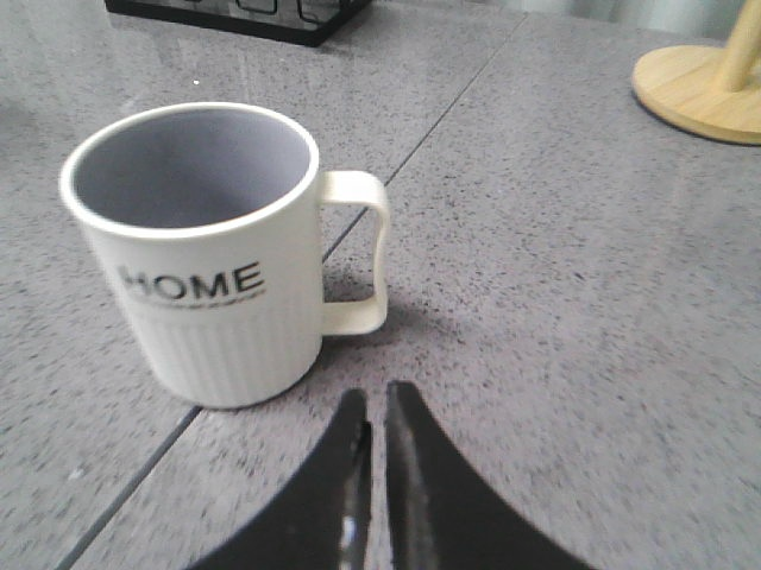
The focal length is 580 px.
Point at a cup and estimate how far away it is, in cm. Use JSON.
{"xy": [194, 198], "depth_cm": 23.8}
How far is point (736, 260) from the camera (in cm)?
30.5
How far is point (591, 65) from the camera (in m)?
0.478
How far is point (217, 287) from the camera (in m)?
0.185
